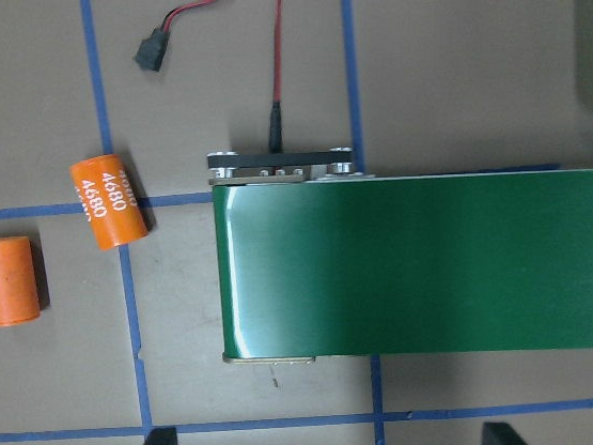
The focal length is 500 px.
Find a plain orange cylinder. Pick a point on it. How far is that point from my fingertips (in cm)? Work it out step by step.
Where the fingertips would meet: pixel (325, 436), depth ≈ 16.0 cm
Plain orange cylinder: pixel (4, 259), depth ≈ 46.2 cm
Ahead = object depth - fingertip depth = 46.2 - 16.0 = 30.2 cm
Right of the fingertips ≈ -27.6 cm
Down from the fingertips ≈ -5.7 cm
Straight-line distance = sqrt(ahead^2 + right^2 + down^2) = sqrt(30.2^2 + (-27.6)^2 + (-5.7)^2) = 41.3 cm
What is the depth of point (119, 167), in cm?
45.4
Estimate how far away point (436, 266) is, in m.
0.41
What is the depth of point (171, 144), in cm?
47.7
